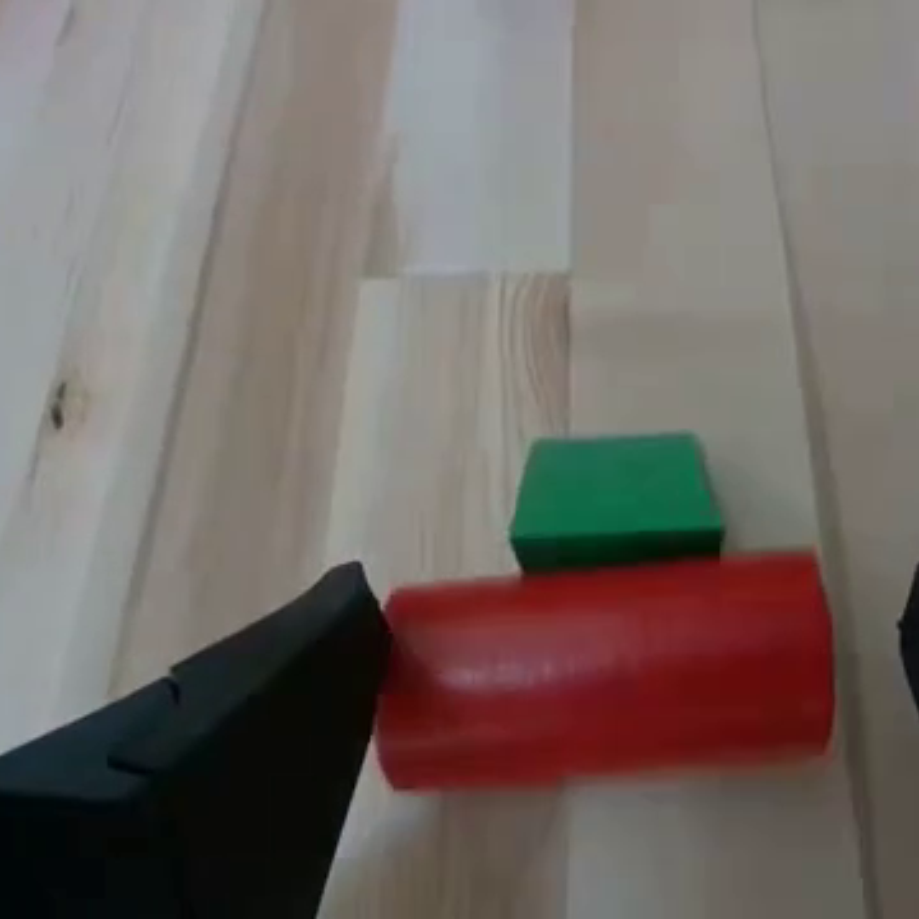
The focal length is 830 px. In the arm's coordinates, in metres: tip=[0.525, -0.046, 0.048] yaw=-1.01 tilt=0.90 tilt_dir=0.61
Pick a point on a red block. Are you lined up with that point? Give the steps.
Red block: pixel (603, 670)
Where the gripper would land if lowered straight down: (640, 623)
Offset right in the image ≈ -0.005 m
Offset up in the image ≈ -0.006 m
Image right, in the arm's axes = (cos(yaw), sin(yaw)) = (cos(-1.01), sin(-1.01)) = (0.532, -0.847)
Image up, in the arm's axes = (-sin(yaw), cos(yaw)) = (0.847, 0.532)
Move = offset right * image right + offset up * image up = -0.005 * (0.532, -0.847) + (-0.006) * (0.847, 0.532) = (-0.008, 0.001) m
New position = tip + move = (0.525, -0.046) + (-0.008, 0.001) = (0.517, -0.045) m
Length of the move = sqrt((-0.008)^2 + 0.001^2) = 0.008 m
Lined up (within 0.02 m)? 0.008 < 0.02, so yes
